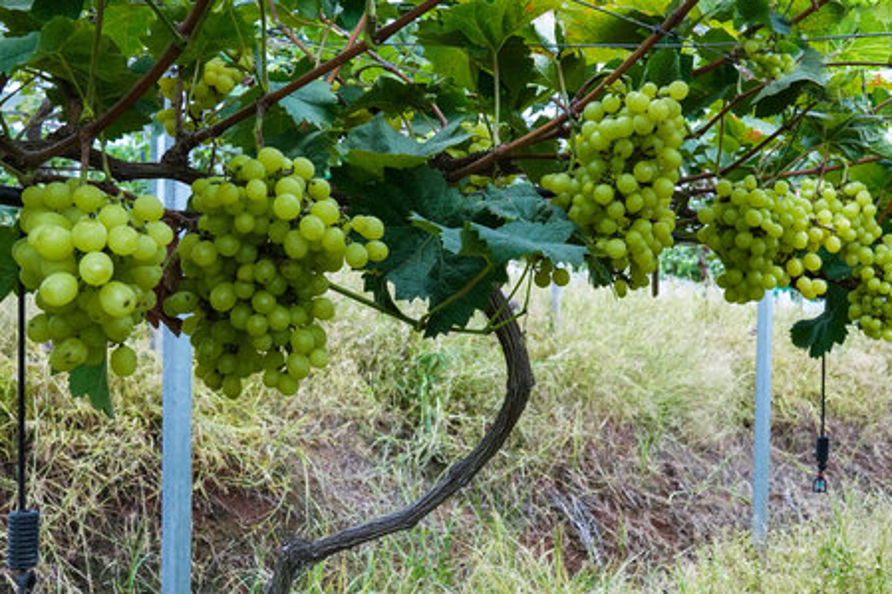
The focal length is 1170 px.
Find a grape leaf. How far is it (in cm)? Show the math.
Location: (424, 243)
Endpoints: (382, 173), (469, 320)
Apparent size = sqrt((469 - 382)**2 + (320 - 173)**2) = 171 px
True size ~ 17.5 cm
Depth = focal length * true size / apparent size = 1170 * 17.5 / 171 = 119.7 cm
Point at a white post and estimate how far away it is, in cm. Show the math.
Location: (761, 424)
Endpoints: (759, 547), (767, 293)
Apparent size = sqrt((767 - 759)**2 + (547 - 293)**2) = 254 px
True size ~ 97.6 cm
Depth = focal length * true size / apparent size = 1170 * 97.6 / 254 = 449.6 cm
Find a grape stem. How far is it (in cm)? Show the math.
Location: (374, 304)
Endpoints: (330, 285), (420, 326)
Apparent size = sqrt((420 - 330)**2 + (326 - 285)**2) = 99 px
True size ~ 9.9 cm
Depth = focal length * true size / apparent size = 1170 * 9.9 / 99 = 117.0 cm
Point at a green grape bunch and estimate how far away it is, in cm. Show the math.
Location: (265, 271)
Endpoints: (231, 396), (297, 157)
Apparent size = sqrt((297 - 231)**2 + (396 - 157)**2) = 248 px
True size ~ 20.7 cm
Depth = focal length * true size / apparent size = 1170 * 20.7 / 248 = 97.7 cm
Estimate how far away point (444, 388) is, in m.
4.68
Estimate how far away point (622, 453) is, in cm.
505.1
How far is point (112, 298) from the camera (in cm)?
84.0
